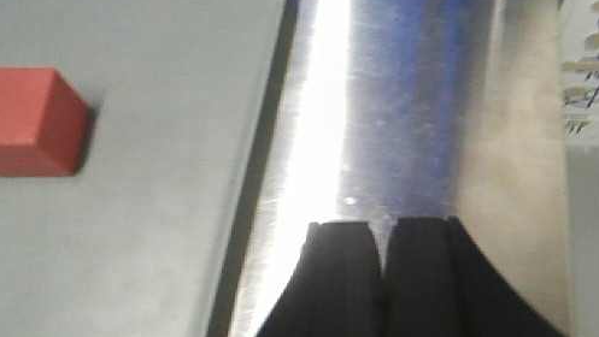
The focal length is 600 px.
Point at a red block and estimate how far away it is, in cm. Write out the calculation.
Location: (42, 116)
Endpoints: (42, 68), (42, 175)
Size in the image = 175 - 68 = 107 px
Real size: about 4.6 cm
Distance from the camera = focal length * real size / size in the image = 600 * 4.6 / 107 = 25.8 cm
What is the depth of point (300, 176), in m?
0.269
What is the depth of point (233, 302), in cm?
24.1
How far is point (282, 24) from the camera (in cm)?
31.1
